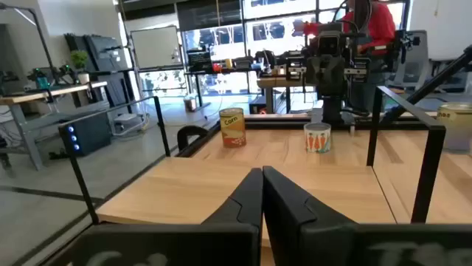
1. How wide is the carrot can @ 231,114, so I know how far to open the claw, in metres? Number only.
0.061
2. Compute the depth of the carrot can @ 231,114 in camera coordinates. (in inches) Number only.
24.7
